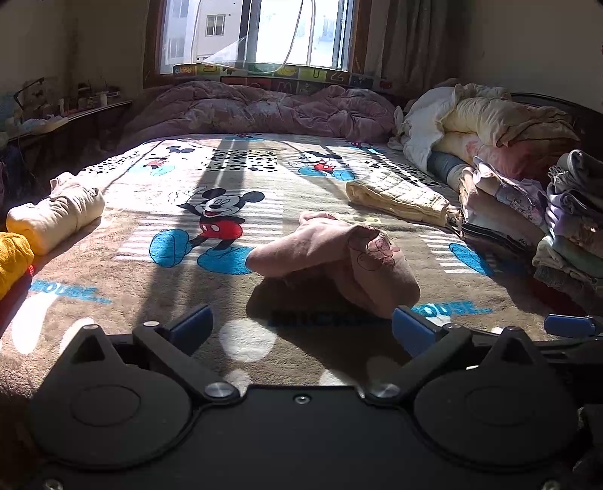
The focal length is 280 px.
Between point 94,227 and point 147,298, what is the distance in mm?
289

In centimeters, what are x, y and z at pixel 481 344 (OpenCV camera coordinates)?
(6.3, 3.5, 7.9)

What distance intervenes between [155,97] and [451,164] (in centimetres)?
177.0

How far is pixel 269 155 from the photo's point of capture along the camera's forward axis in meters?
1.026

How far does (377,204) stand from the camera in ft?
2.223

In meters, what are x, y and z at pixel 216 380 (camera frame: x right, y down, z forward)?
(-0.022, 0.035, 0.063)

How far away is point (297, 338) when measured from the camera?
330mm

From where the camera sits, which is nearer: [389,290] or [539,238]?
[389,290]

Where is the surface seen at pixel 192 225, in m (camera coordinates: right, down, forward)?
(-0.218, -0.035, 0.527)

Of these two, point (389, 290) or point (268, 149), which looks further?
point (268, 149)

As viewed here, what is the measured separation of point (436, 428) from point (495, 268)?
59.5 cm

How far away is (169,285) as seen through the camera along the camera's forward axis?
37.4cm

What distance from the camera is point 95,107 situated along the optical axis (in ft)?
4.059

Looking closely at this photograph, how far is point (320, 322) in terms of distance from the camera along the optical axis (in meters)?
0.355

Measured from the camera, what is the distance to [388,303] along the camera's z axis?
1.078 ft

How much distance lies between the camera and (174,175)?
2.558ft

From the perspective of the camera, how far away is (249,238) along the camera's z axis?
51.0 cm

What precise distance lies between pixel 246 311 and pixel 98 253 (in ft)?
1.000

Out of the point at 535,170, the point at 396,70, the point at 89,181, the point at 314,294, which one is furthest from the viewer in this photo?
the point at 396,70

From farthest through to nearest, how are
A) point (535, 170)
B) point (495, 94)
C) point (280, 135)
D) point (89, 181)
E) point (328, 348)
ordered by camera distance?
point (280, 135) → point (495, 94) → point (89, 181) → point (535, 170) → point (328, 348)

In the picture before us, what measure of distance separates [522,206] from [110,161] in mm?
1406

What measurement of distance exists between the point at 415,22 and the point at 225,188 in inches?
70.63

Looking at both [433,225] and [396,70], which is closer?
[433,225]
